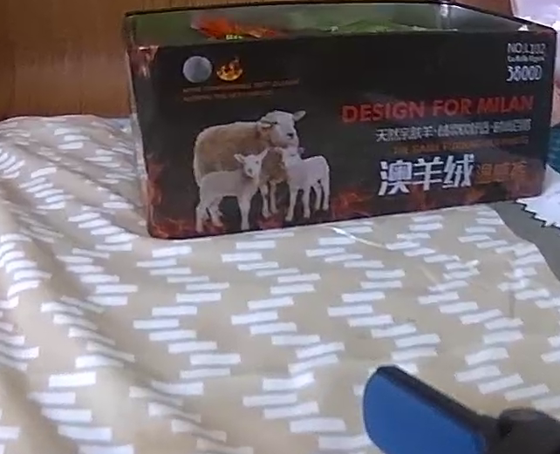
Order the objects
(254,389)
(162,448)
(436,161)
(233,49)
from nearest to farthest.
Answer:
(162,448) → (254,389) → (233,49) → (436,161)

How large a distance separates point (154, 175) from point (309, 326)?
9.2 cm

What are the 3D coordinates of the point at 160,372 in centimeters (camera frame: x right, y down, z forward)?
(-3.7, 4.6, 19.8)

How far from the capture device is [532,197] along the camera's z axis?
316mm

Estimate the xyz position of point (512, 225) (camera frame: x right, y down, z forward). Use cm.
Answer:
(10.7, -0.1, 28.5)

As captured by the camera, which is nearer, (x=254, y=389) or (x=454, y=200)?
(x=254, y=389)

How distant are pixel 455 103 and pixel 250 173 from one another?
0.10 meters

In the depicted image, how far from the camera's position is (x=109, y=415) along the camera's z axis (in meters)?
0.18

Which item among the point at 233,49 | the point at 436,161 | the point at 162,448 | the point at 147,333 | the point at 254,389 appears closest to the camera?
the point at 162,448

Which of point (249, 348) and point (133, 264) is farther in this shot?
point (133, 264)

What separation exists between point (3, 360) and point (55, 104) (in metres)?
0.30

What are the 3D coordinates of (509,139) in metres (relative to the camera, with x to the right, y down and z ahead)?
(0.112, -0.041, 0.297)

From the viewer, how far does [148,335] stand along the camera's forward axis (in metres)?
0.21

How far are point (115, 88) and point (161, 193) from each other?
0.23 m

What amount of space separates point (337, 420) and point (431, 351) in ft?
0.15

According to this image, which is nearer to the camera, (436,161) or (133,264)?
(133,264)

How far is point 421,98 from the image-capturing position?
0.28 meters

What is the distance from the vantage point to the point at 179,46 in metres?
0.24

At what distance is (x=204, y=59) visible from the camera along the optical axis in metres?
0.24

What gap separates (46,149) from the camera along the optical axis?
1.185 feet

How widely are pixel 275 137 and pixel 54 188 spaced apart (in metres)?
0.12

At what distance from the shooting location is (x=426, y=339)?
0.21 metres

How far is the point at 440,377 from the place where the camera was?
0.646 feet
